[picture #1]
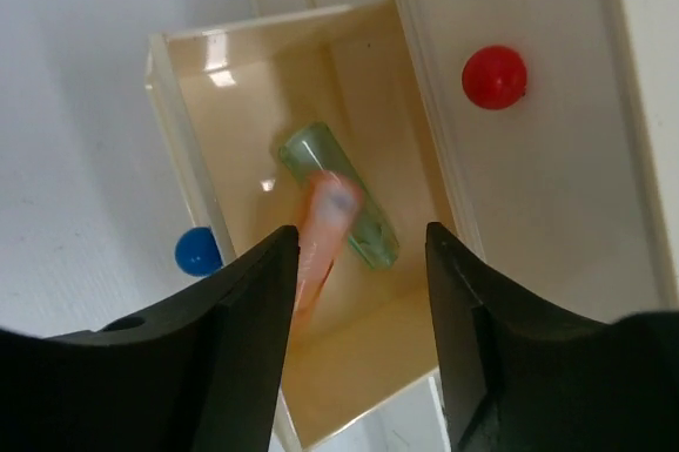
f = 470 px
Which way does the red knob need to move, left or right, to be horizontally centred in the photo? Left
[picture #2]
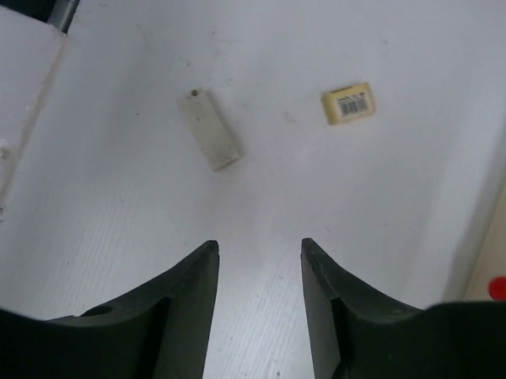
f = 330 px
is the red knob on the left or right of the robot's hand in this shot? Right
